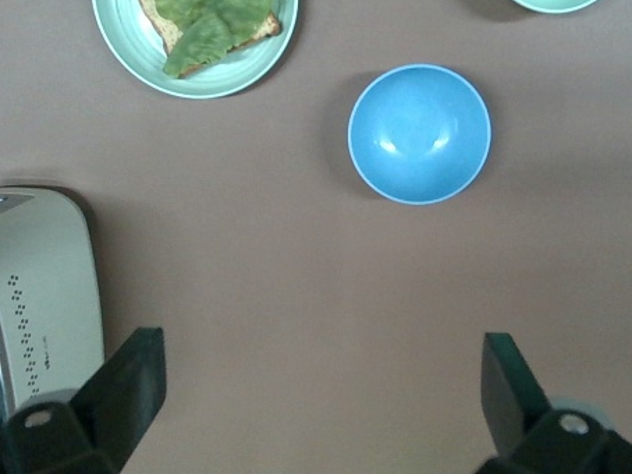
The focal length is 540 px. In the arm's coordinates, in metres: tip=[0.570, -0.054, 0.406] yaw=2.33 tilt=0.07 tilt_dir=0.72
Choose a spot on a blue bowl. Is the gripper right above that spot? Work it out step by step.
Blue bowl: pixel (419, 134)
Going straight down, the gripper lands at: (349, 154)
Gap right in the picture ~ 0.073 m
Gap up in the picture ~ 0.022 m
Picture right, in the arm's axes = (cos(yaw), sin(yaw)) = (cos(2.33), sin(2.33)) = (-0.688, 0.725)
Picture up, in the arm's axes = (-sin(yaw), cos(yaw)) = (-0.725, -0.688)
Move = gap right * picture right + gap up * picture up = 0.073 * (-0.688, 0.725) + 0.022 * (-0.725, -0.688) = (-0.066, 0.038) m
Target = tip + move = (0.570, -0.054) + (-0.066, 0.038) = (0.504, -0.016) m
Length of the move = sqrt((-0.066)**2 + 0.038**2) = 0.076 m
Lined up (within 0.02 m)? 0.076 >= 0.02, so no
